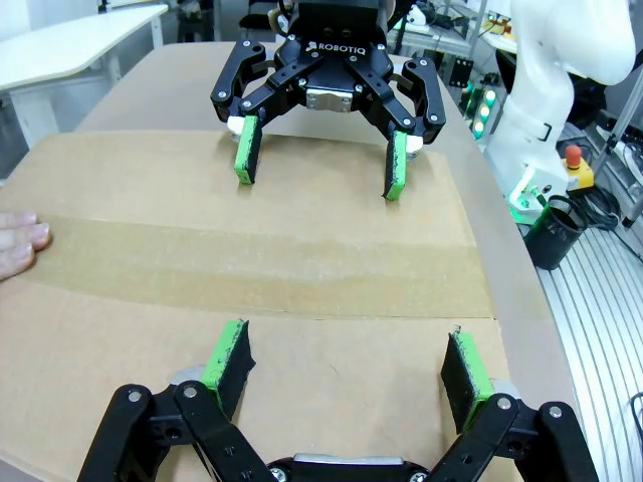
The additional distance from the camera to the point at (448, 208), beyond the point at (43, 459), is 122 millimetres.
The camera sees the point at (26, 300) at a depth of 152 millimetres.
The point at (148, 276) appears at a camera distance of 174 millimetres.
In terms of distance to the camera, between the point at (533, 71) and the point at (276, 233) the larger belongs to the point at (533, 71).
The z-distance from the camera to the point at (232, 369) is 119 millimetres.
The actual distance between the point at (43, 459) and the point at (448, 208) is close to 261 millimetres.
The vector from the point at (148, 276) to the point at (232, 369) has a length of 85 millimetres.
